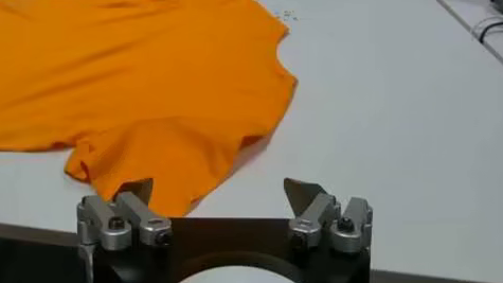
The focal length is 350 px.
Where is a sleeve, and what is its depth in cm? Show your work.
Position in the image: (147, 161)
Opposite edges: (71, 156), (229, 172)
Size in the image = sqrt((229 - 71)^2 + (172 - 156)^2) = 159 px
True size: about 15.3 cm
Distance = focal length * true size / size in the image = 350 * 15.3 / 159 = 33.7 cm
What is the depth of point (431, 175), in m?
0.32
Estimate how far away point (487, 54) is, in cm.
48.5
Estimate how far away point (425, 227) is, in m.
0.28
